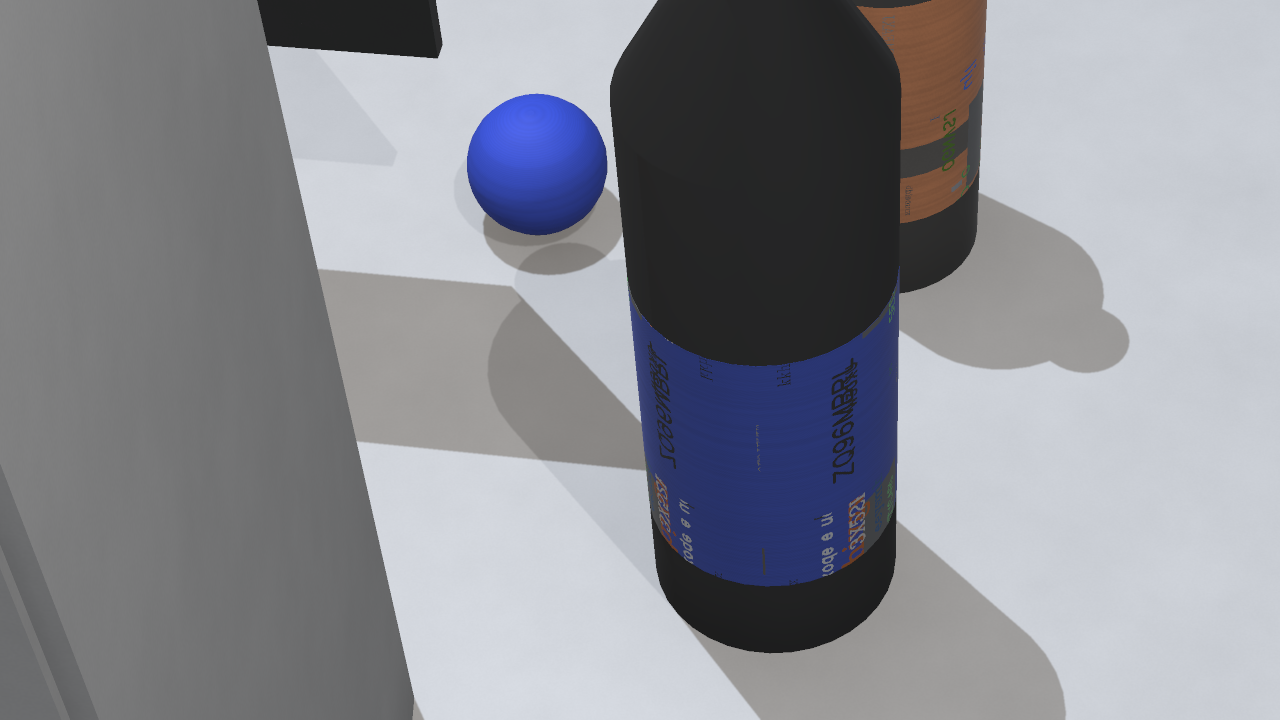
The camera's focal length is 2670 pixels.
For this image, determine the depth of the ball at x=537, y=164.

1054 millimetres

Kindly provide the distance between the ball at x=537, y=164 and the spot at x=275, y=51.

186 millimetres

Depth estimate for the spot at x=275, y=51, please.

1182 millimetres

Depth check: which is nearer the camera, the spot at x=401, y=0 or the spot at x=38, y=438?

the spot at x=38, y=438

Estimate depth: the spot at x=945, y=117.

998 millimetres

